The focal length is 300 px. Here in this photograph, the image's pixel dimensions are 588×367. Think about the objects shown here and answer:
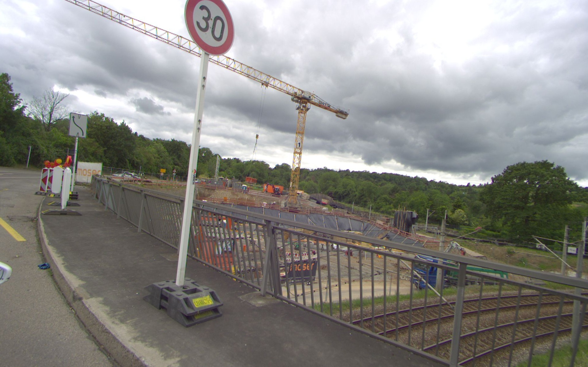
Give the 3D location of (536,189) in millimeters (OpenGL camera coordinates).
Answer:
(52286, 520, -65648)

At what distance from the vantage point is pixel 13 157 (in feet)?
120

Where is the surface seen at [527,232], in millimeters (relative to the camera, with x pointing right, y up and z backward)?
(54731, -9281, -71239)

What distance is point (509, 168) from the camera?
7556cm

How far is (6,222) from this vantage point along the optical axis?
6.79 m

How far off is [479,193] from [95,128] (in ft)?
295

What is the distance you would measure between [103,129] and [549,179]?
303 ft

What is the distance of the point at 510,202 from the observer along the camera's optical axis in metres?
68.8

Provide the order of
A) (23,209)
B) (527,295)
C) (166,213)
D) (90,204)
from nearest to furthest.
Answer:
(166,213), (23,209), (90,204), (527,295)

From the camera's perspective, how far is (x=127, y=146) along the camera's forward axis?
204 feet

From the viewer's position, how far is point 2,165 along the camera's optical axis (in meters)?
35.8

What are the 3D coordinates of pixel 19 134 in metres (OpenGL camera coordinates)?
(-36.06, 7.19, -39.51)

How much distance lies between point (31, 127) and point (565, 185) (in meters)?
98.5

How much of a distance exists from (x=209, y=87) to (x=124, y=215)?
788 centimetres

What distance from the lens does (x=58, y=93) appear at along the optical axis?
166 feet

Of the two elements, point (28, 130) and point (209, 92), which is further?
point (28, 130)

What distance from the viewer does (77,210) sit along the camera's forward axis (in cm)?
825

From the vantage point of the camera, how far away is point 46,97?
4931 cm

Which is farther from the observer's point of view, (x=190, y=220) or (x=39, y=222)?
(x=39, y=222)

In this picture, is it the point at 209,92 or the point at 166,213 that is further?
the point at 166,213

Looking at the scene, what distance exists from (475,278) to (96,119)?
6950cm

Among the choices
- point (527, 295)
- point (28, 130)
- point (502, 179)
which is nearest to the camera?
point (527, 295)

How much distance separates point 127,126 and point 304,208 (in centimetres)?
4464
